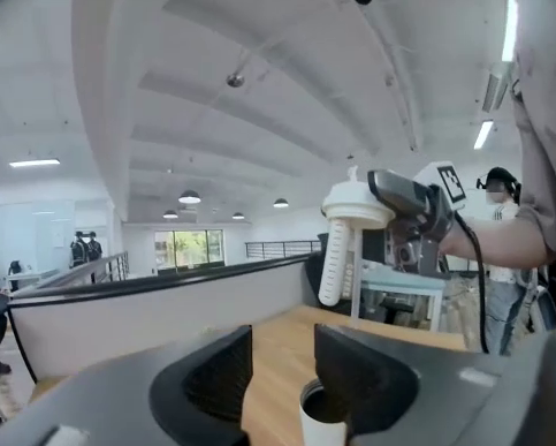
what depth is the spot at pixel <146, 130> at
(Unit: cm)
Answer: It's about 326.4 cm away.
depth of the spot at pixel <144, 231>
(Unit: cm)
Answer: The depth is 528.1 cm.
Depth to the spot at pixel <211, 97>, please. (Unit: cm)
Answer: 285.4 cm from the camera.
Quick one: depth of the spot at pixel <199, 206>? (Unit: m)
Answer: 5.721 m or so.
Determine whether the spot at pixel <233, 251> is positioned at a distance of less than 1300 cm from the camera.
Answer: Yep
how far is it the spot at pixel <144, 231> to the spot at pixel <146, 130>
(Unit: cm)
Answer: My estimate is 353.6 cm.
